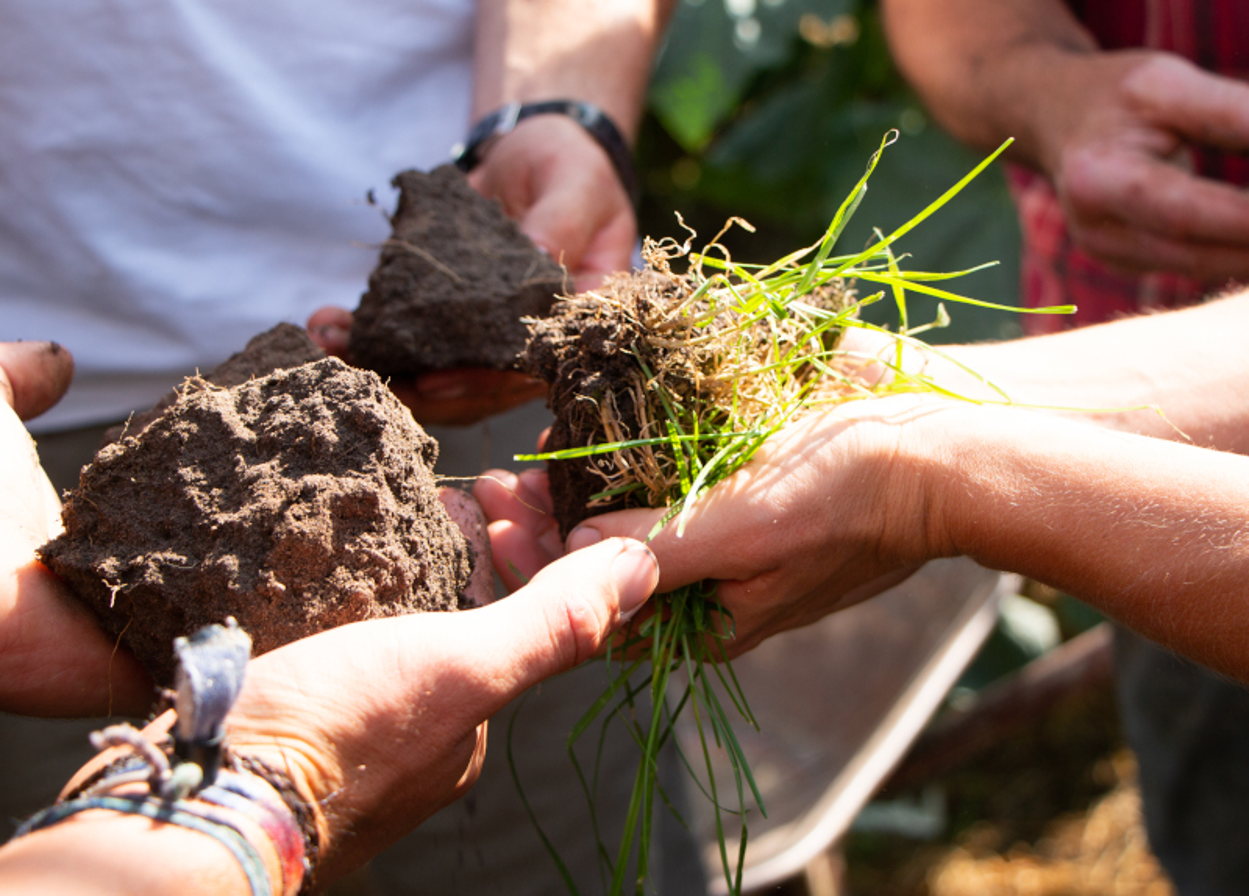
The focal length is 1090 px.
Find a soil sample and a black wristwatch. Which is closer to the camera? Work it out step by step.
Soil sample: at (261, 515), depth ~ 30.9 cm
Black wristwatch: at (551, 108), depth ~ 51.6 cm
Comparison: 30.9 < 51.6
Closer to the camera: soil sample
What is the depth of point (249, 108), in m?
0.444
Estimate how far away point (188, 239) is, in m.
0.458
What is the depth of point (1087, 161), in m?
0.509
